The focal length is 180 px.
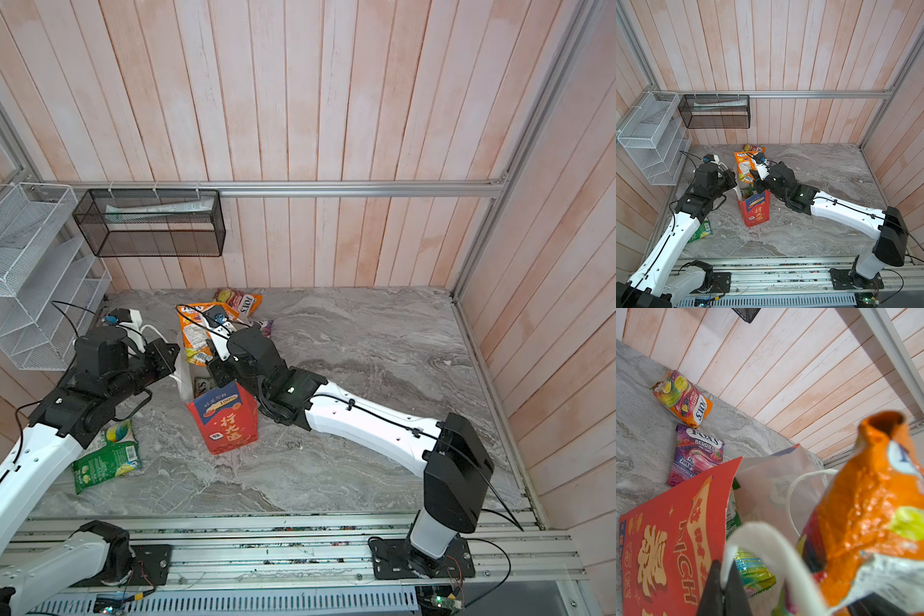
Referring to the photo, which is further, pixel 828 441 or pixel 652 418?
pixel 828 441

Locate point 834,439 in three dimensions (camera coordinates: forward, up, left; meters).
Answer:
(0.853, 0.087, -0.249)

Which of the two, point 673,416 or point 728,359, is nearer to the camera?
point 673,416

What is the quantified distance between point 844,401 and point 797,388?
0.579 ft

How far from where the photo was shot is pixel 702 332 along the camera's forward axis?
410 millimetres

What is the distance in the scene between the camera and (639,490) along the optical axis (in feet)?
0.959

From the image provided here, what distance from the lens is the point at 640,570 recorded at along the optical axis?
17.0cm

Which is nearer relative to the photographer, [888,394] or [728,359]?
[728,359]

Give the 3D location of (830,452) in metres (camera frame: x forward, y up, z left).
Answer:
(0.935, 0.039, -0.258)

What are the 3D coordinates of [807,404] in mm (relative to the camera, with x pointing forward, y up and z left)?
(669, 178, -114)

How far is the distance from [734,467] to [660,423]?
354 millimetres

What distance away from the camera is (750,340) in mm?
454

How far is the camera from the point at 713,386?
0.528 meters

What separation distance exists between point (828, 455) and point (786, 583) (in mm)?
914

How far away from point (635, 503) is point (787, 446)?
0.575m

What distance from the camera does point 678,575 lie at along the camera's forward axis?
11.7 centimetres

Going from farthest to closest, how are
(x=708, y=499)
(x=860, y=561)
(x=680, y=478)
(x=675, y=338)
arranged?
(x=675, y=338)
(x=680, y=478)
(x=708, y=499)
(x=860, y=561)

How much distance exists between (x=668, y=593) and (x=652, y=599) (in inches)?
1.59

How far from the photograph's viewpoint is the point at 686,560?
0.113 m

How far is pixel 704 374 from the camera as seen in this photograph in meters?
0.491

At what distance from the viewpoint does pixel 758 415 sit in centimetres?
66.0

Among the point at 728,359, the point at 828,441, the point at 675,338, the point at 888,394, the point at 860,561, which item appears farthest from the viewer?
the point at 828,441

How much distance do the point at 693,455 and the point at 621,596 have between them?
0.254m
